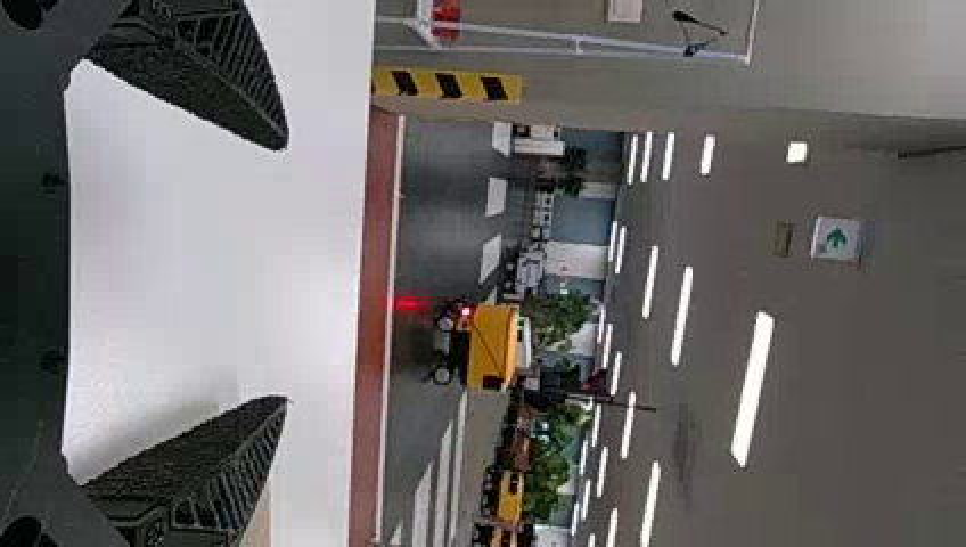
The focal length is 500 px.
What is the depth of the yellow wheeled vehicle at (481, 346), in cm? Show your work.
True size ≈ 77.8 cm
Edges: (478, 389), (486, 303)
Size in the image = √((486 - 478)² + (389 - 303)²) = 86 px
Depth = focal length · true size / size in the image = 500 · 77.8 / 86 = 452.3 cm
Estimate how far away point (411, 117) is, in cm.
334.8
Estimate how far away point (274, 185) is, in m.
0.36
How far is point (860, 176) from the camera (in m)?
2.81
